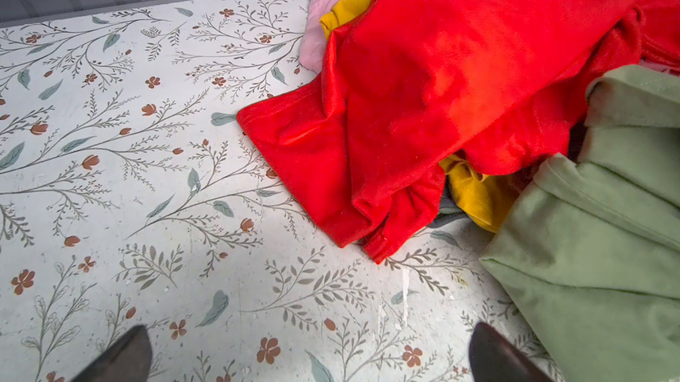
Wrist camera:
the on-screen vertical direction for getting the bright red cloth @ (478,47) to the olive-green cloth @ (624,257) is down
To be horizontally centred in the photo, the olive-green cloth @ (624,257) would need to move left.
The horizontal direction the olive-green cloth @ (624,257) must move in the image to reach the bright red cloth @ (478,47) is left.
